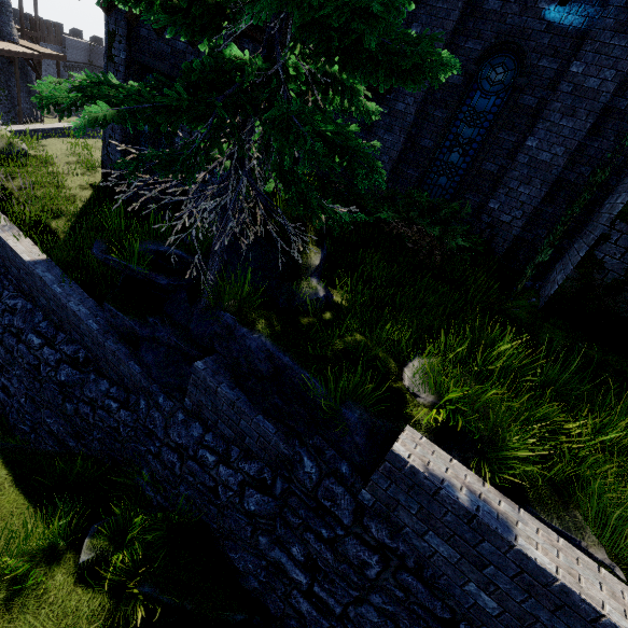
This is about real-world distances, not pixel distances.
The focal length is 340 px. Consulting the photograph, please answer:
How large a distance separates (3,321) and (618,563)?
38.9 ft

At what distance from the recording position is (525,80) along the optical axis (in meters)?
8.15

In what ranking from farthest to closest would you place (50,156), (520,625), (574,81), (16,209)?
(50,156) → (16,209) → (574,81) → (520,625)

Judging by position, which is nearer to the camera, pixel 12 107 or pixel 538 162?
pixel 538 162

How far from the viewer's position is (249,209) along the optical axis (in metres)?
6.16

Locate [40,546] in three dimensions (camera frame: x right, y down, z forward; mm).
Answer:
(-3895, 3316, 4711)

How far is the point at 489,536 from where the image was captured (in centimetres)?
328

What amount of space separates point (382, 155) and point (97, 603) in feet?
37.2

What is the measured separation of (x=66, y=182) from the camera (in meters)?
12.3

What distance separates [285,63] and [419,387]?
4.56m

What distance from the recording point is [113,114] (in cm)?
322

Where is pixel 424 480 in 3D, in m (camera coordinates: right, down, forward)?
(1.13, 1.71, 3.52)

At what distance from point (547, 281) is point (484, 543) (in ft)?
21.7

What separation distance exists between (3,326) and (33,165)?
23.6 ft

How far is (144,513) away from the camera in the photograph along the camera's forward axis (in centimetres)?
552

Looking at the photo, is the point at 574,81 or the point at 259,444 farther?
the point at 574,81

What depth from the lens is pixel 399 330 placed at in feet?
18.5

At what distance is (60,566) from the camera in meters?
4.63

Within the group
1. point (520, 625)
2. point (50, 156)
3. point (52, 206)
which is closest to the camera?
point (520, 625)

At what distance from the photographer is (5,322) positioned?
8.14 m

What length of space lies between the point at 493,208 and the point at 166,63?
10.1 m

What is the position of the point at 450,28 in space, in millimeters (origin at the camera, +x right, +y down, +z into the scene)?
(3296, -6891, 8605)

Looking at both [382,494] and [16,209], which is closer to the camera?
[382,494]
